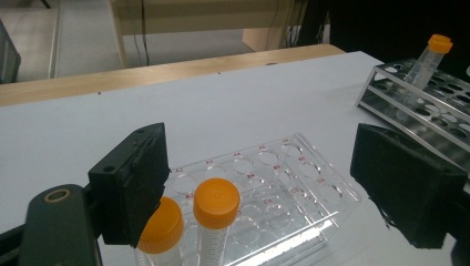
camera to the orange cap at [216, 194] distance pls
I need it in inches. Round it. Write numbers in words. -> four inches
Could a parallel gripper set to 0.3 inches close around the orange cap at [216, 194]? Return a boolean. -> false
